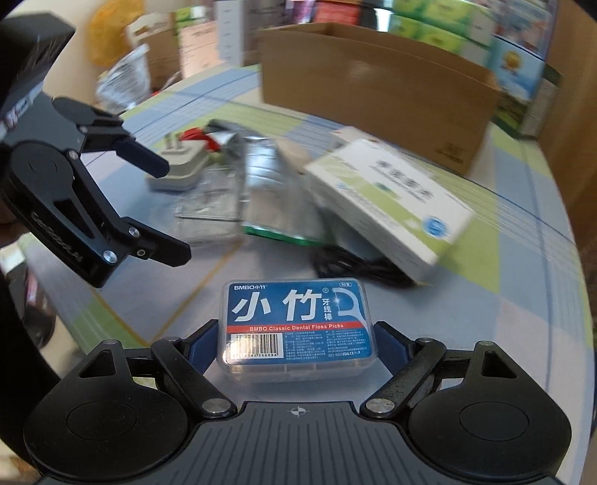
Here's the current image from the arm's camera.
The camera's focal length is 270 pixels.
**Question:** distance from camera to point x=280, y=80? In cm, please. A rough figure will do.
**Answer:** 36 cm or so.

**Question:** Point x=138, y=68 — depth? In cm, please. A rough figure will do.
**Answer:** Estimated at 86 cm.

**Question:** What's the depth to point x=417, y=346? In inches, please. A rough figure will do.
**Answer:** It's 4 in away.

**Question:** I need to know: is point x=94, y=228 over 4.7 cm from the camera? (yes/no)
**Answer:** yes

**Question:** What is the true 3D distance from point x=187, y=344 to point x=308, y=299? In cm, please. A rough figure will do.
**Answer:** About 6 cm.

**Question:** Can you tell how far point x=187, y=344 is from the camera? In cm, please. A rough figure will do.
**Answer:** About 10 cm from the camera.

